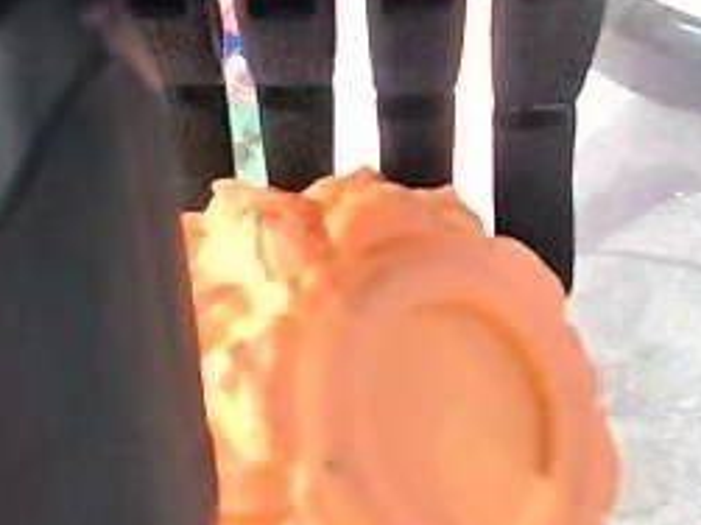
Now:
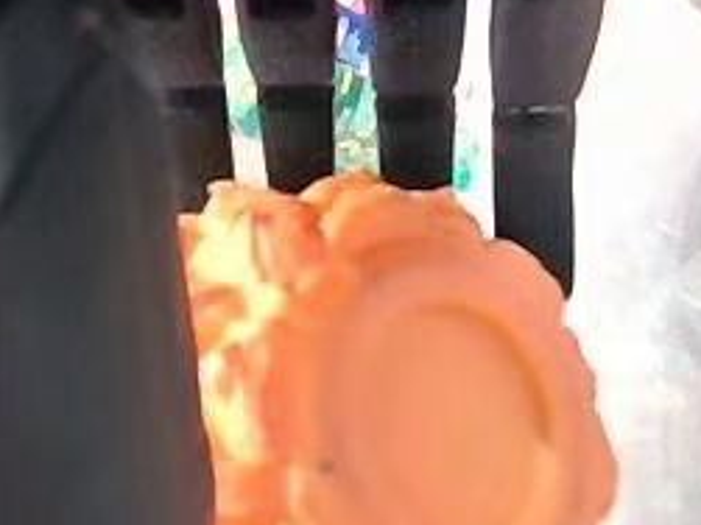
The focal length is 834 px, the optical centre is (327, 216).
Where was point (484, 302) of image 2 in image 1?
moved
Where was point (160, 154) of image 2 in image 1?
on the gripper
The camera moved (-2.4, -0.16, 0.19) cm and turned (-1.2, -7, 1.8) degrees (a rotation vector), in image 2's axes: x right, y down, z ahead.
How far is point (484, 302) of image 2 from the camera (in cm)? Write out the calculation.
Match in image 1: it moved, so can't triangulate
Depth ≈ 9.8 cm
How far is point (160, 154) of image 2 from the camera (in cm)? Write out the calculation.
Match in image 1: it moves with the camera, so can't triangulate
Depth ≈ 5.9 cm
